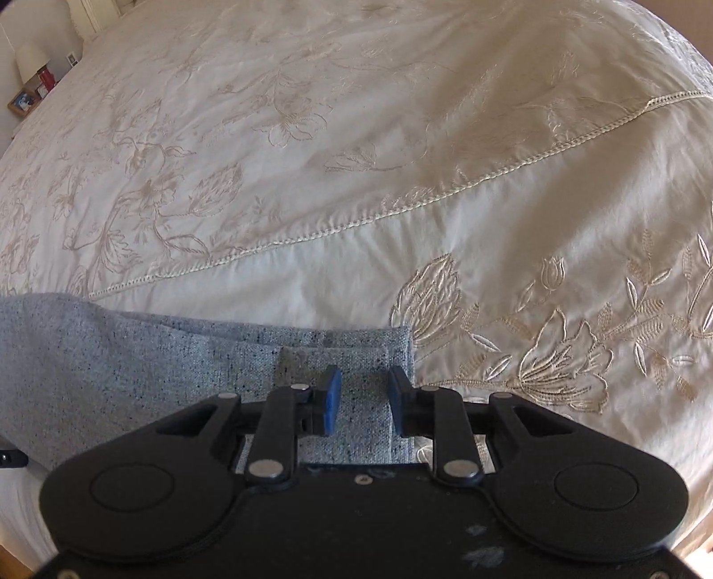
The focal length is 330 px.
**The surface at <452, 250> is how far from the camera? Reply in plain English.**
Measured from the camera, the surface at <452, 250> is 212 millimetres away.

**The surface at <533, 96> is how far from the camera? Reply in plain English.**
Measured from the camera, the surface at <533, 96> is 223 millimetres away.

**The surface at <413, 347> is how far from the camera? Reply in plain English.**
Measured from the camera, the surface at <413, 347> is 200 millimetres away.

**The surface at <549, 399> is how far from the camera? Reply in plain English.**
Measured from the camera, the surface at <549, 399> is 161 millimetres away.

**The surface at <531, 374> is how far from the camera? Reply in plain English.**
Measured from the camera, the surface at <531, 374> is 170 millimetres away.

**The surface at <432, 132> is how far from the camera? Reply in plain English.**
Measured from the camera, the surface at <432, 132> is 264 millimetres away.

